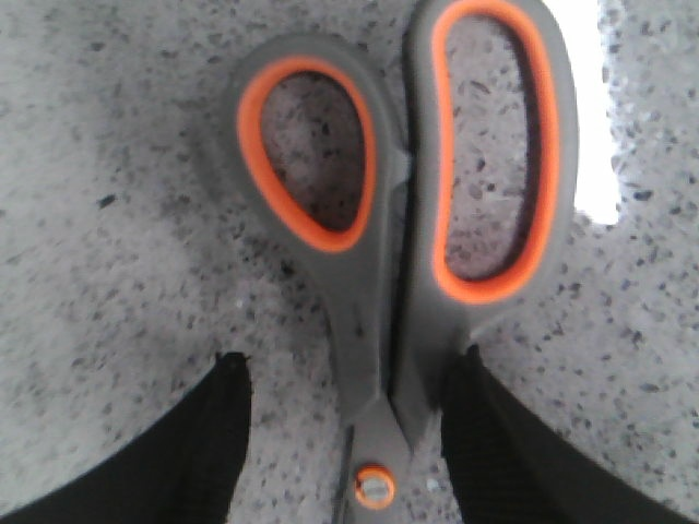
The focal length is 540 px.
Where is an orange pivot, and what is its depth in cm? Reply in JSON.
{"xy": [374, 485], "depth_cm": 13.6}
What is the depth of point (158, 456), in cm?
7.5
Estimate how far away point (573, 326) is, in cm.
12.9
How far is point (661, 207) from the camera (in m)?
0.120
